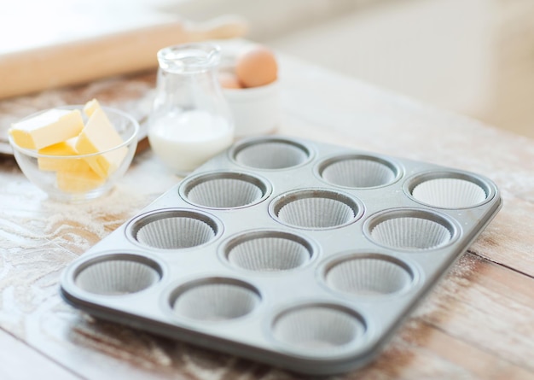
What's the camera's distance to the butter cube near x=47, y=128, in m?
Approximately 1.001 m.
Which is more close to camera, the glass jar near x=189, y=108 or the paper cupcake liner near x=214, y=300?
The paper cupcake liner is closer.
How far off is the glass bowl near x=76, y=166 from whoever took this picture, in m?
I'd estimate 1.013 m.
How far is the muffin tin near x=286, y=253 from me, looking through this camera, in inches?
It's about 36.1 in away.
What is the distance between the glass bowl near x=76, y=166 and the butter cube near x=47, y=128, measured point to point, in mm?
Looks like 44 mm.
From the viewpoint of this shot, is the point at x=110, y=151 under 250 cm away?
yes
